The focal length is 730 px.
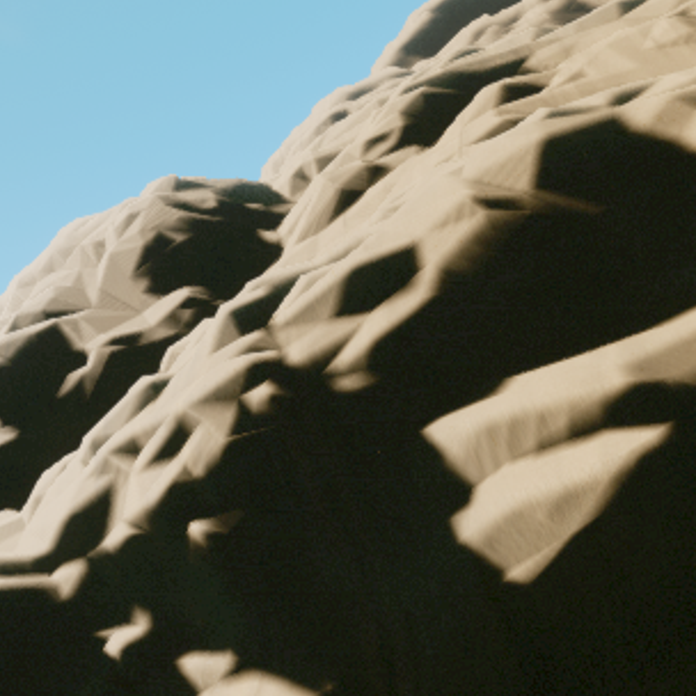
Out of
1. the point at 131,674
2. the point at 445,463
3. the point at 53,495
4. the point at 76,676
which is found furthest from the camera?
the point at 53,495

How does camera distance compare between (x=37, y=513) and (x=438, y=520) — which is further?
(x=37, y=513)

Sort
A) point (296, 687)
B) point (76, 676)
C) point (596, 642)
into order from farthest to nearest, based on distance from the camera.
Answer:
point (76, 676) > point (296, 687) > point (596, 642)

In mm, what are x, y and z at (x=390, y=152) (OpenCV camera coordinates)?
(940, -4252, 15393)

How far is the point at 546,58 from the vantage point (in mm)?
14086

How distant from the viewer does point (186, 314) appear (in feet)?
51.7

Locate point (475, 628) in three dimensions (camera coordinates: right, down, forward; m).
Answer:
(1.15, 2.40, 6.64)

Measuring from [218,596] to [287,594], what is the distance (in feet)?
2.99

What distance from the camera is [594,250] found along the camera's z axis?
284 inches

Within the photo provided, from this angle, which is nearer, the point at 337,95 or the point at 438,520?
the point at 438,520

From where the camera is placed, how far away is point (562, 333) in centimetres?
707

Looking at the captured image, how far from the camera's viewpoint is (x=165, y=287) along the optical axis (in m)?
17.5

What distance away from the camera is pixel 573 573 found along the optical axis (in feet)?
19.3

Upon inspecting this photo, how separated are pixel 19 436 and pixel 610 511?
13.0 metres

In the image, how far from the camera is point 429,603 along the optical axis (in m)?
7.16

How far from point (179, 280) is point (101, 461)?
308 inches

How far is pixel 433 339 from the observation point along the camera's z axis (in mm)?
7874

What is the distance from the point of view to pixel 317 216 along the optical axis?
1550cm

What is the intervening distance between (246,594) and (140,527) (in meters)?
1.77

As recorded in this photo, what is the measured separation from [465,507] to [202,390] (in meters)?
3.73

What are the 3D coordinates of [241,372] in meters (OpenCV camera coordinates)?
(-1.17, 0.22, 8.79)

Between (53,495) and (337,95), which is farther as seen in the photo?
(337,95)

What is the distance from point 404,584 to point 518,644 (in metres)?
1.39
